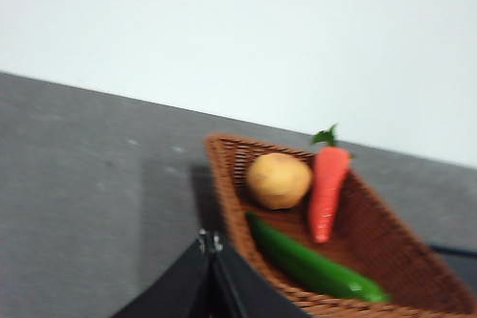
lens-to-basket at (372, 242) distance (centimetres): 44.1
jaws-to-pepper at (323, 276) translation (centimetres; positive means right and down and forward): 9.4, 14.6, 19.0
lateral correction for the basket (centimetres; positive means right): 16.4
